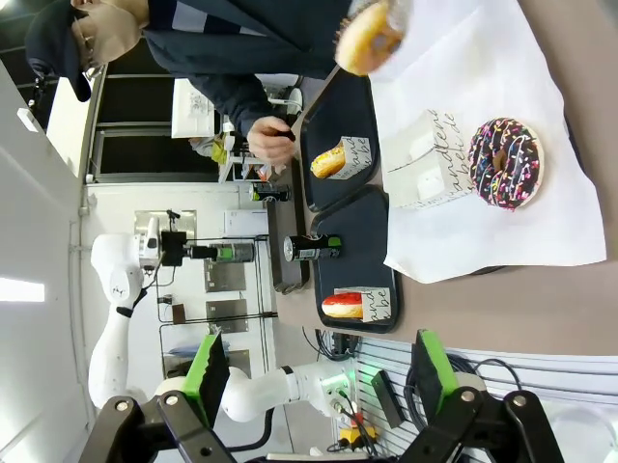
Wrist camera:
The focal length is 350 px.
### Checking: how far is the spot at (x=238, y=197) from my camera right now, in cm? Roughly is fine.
398 cm, roughly.

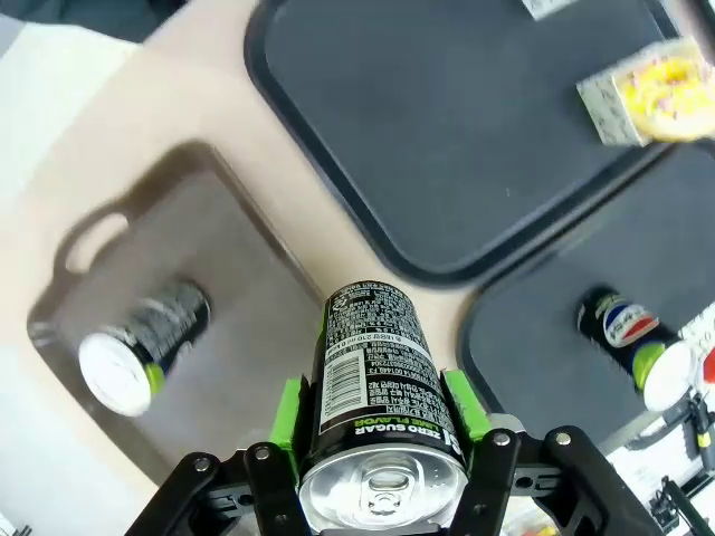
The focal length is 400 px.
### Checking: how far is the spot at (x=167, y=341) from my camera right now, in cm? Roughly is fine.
23 cm, roughly.

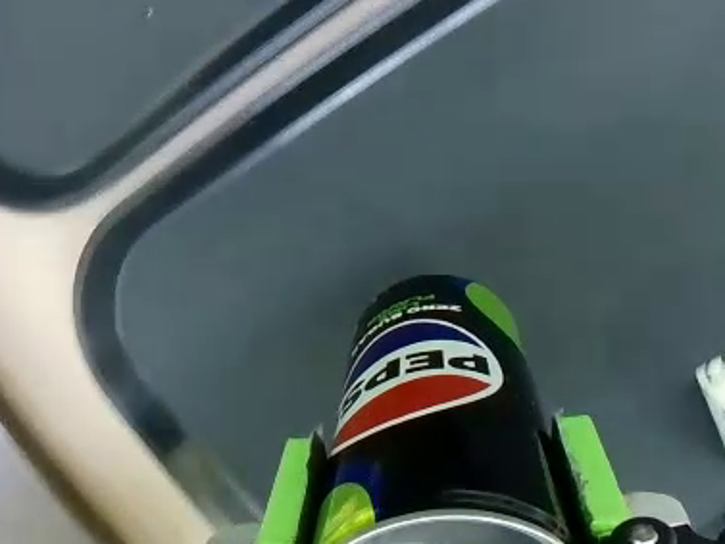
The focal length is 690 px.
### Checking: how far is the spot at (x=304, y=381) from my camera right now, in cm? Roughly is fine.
27 cm, roughly.

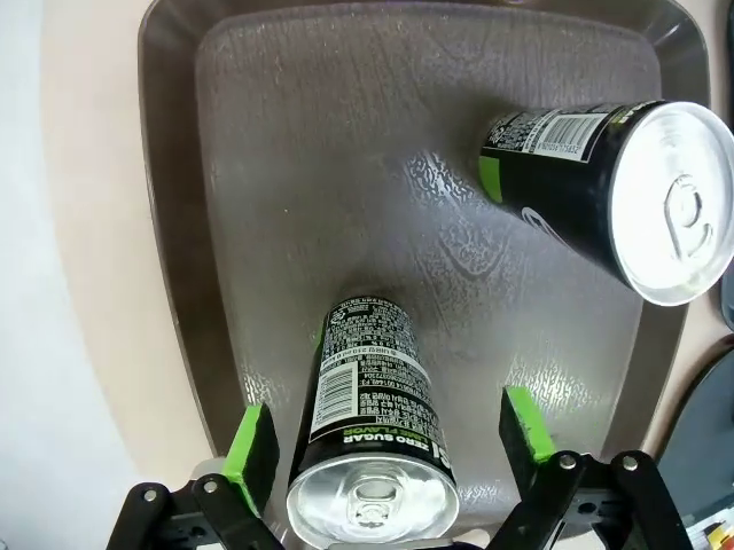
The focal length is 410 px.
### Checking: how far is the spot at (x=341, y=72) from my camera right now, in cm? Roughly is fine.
17 cm, roughly.

